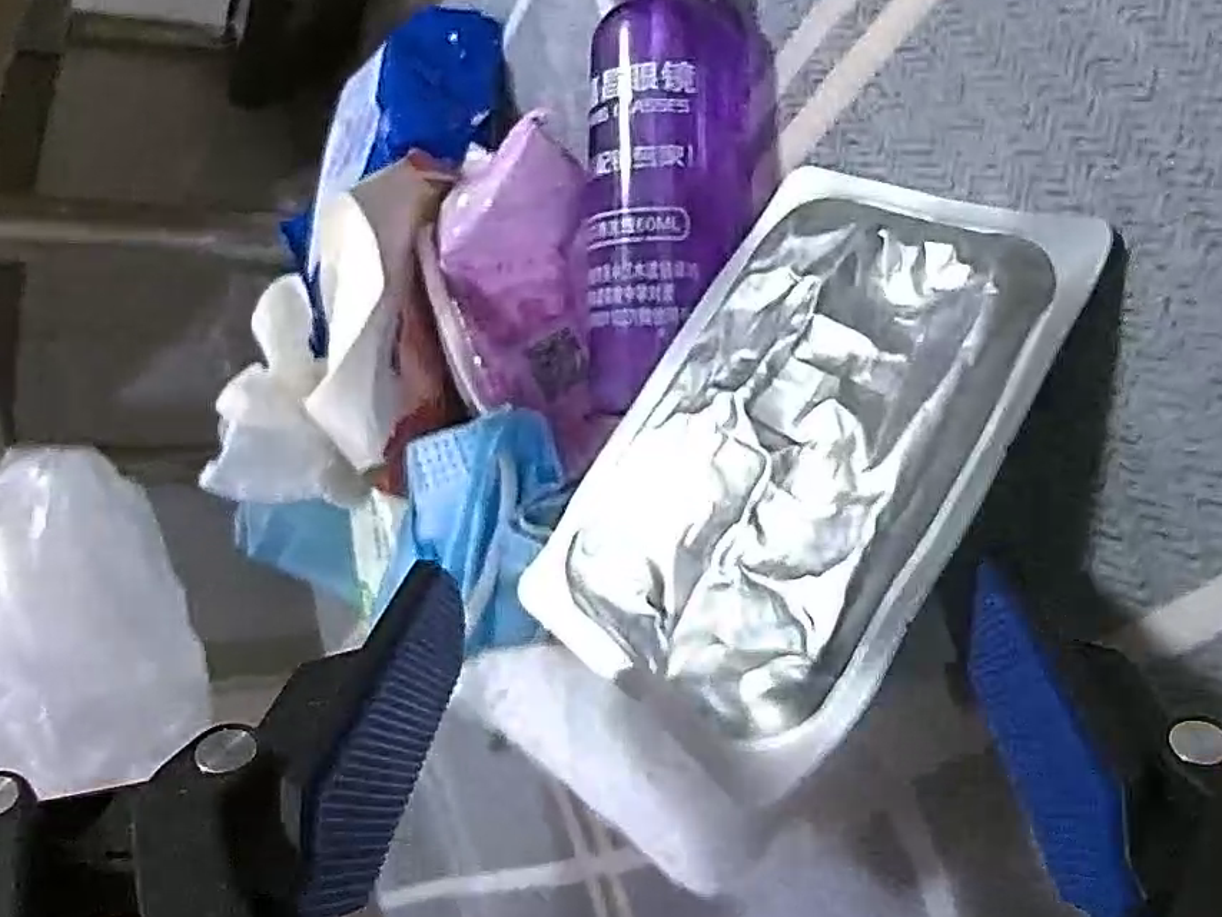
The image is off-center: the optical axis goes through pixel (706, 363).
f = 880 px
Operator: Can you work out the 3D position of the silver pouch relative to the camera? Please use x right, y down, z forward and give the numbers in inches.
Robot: 0.2, 1.2, 4.8
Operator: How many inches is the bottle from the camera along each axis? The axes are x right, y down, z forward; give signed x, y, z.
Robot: -0.3, -1.9, 6.6
